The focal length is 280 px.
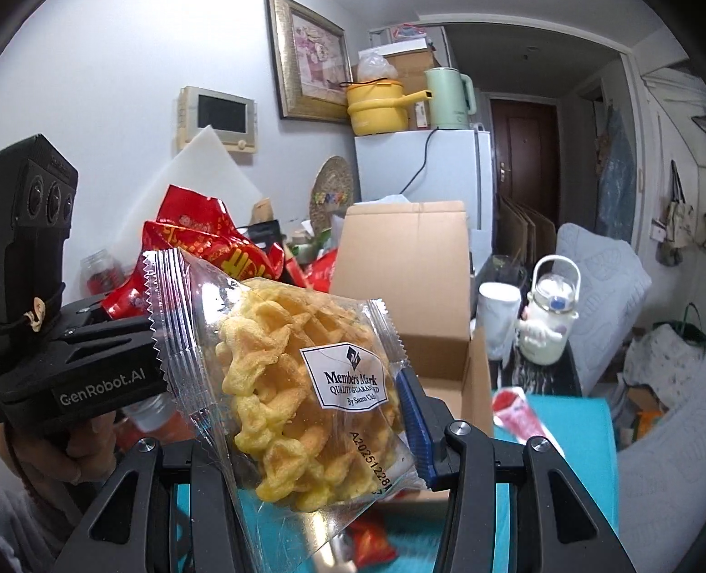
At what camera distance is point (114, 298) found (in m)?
0.11

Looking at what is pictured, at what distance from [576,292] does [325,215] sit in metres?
0.61

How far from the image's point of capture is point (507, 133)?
282.7 centimetres

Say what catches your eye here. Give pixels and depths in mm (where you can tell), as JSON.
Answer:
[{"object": "white kettle-shaped jug", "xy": [550, 320], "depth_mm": 383}, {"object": "teal tablecloth", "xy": [572, 444]}, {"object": "box", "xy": [404, 289], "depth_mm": 433}, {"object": "white paper cup", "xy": [496, 323], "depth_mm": 434}]

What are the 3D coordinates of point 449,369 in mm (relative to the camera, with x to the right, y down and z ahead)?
(152, 128, 407)

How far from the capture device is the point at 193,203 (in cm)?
12.5

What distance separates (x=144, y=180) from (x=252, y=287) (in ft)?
1.71

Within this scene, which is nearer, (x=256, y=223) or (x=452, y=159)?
(x=256, y=223)

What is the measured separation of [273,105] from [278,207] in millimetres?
323

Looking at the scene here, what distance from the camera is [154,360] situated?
6.2 centimetres

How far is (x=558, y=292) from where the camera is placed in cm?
37.2

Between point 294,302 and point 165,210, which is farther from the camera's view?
point 165,210

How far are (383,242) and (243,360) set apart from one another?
431 mm

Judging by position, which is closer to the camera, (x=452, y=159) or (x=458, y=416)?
(x=458, y=416)

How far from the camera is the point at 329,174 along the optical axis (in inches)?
26.84

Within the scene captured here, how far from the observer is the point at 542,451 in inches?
2.26

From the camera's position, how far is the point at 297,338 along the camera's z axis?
0.273ft

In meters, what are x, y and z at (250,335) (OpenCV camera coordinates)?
(-0.029, 0.013, 0.074)
